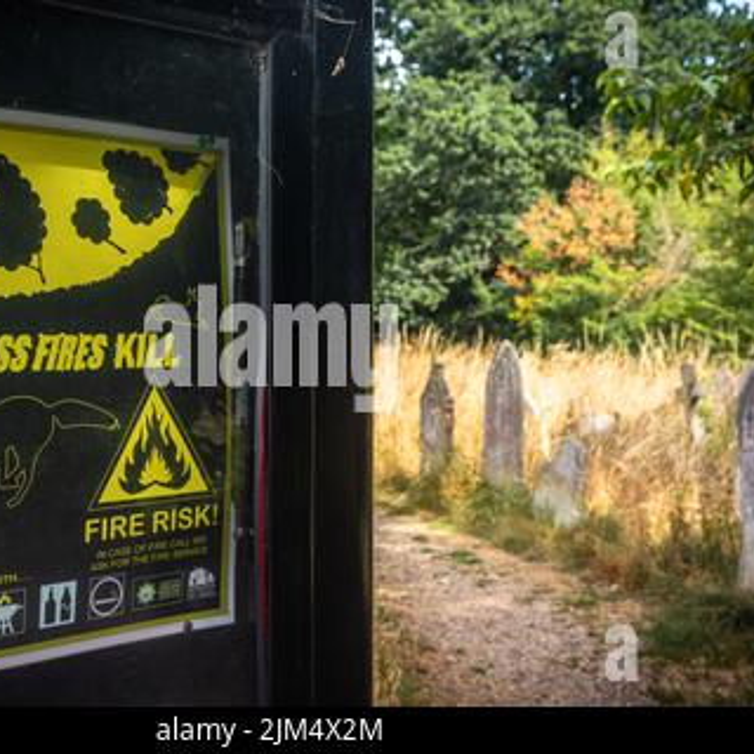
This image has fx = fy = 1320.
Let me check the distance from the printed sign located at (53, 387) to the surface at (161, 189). 6.7 inches
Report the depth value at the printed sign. 38.3 inches
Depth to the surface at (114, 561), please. 39.0 inches
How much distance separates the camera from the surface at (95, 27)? 38.2 inches
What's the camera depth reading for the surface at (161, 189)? 39.1 inches
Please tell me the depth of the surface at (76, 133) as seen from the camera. 38.3 inches
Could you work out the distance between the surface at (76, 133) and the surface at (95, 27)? 3.1 inches
